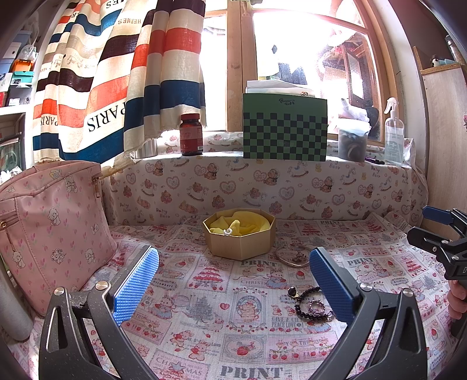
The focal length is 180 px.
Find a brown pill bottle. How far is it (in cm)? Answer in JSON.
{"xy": [191, 134], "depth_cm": 39.6}
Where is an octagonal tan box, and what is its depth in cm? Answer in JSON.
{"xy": [240, 242], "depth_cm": 25.3}
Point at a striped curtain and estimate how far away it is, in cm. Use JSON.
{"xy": [116, 73], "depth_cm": 31.2}
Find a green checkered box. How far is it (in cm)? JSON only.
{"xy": [284, 128], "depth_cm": 32.4}
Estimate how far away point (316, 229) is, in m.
0.359
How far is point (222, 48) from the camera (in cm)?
45.8
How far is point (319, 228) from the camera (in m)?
0.364
